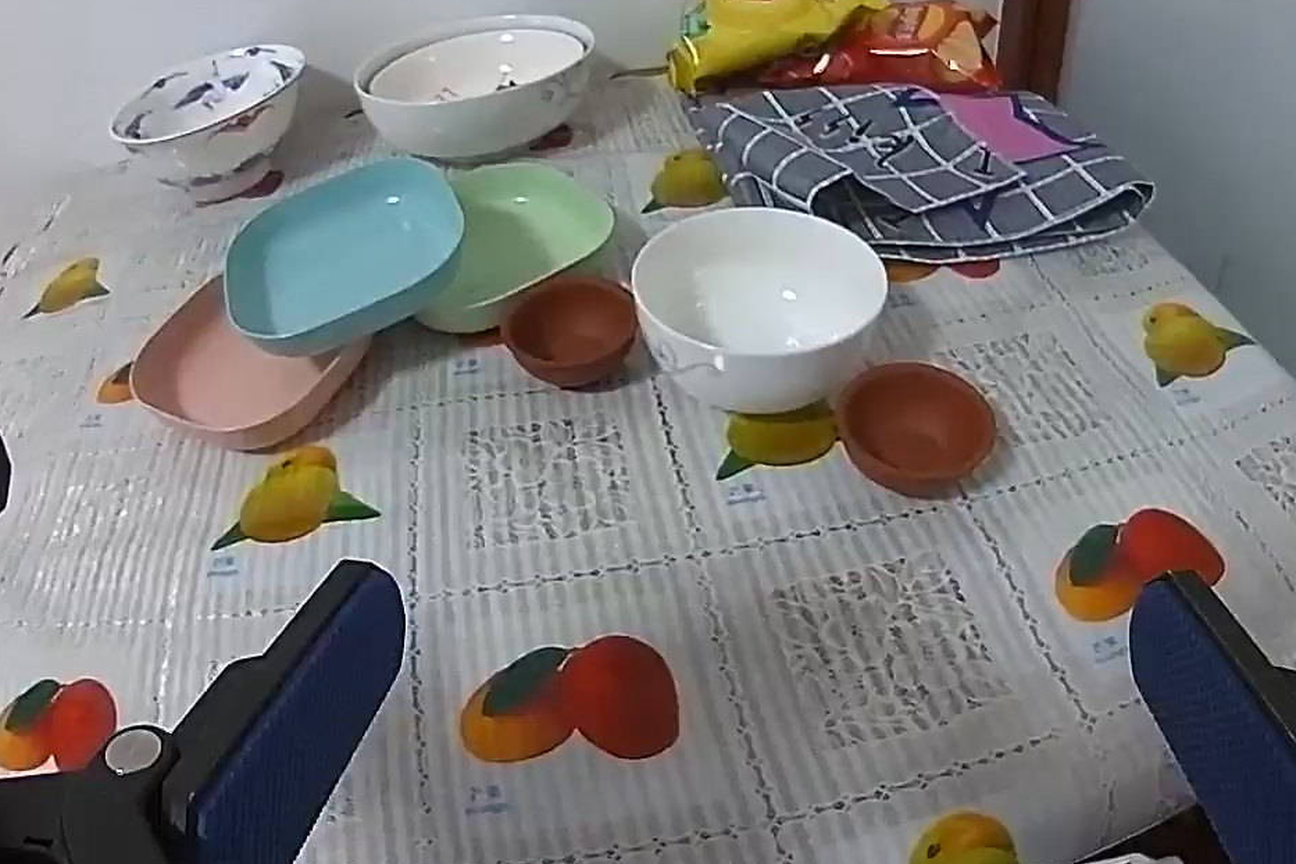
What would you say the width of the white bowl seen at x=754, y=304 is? Roughly 11.6 centimeters.
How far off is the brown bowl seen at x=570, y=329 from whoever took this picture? Roughly 45.0 centimeters.
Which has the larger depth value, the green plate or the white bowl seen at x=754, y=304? The green plate.
